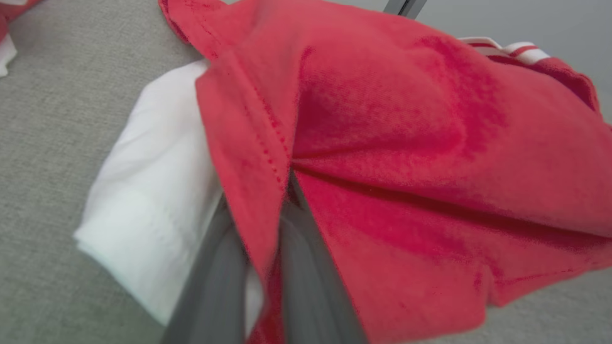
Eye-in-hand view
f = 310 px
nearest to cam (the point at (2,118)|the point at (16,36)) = The point at (2,118).
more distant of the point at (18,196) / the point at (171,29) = The point at (171,29).
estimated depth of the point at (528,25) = 0.58m.
